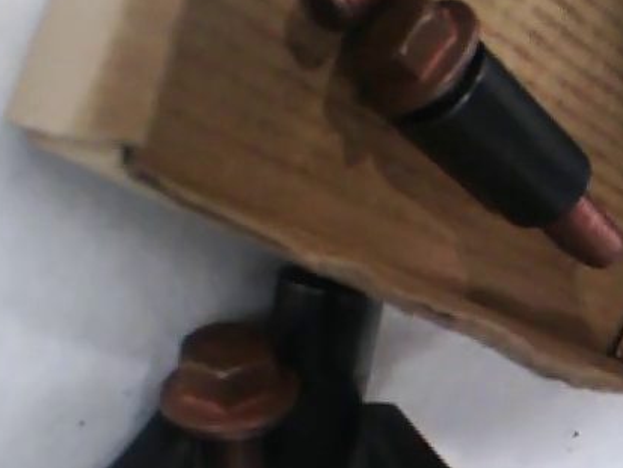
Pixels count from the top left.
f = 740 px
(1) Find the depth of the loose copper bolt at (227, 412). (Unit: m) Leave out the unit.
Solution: 0.100
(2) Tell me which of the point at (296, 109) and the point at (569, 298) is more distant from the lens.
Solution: point at (569, 298)
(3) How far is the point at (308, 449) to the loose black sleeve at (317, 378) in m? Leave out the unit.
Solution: 0.012
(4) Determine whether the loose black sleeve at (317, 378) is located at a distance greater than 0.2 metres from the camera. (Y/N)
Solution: N
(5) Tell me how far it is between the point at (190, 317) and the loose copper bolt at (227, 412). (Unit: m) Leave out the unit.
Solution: 0.019
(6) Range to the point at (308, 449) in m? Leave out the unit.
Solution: 0.112
